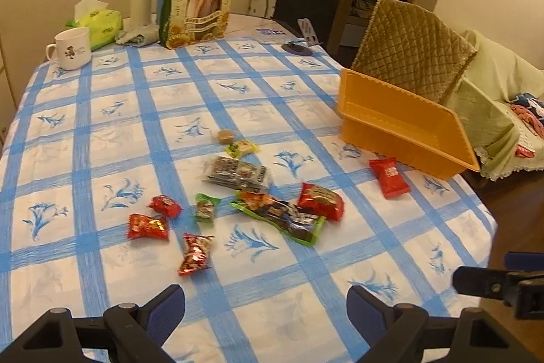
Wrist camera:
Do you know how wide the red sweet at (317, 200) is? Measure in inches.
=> I'd put it at 1.3in.
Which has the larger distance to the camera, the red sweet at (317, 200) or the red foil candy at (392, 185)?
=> The red foil candy is further.
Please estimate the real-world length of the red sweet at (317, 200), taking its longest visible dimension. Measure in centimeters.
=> Roughly 5.7cm at its longest.
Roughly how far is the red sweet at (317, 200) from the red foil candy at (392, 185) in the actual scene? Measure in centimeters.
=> roughly 14.3cm
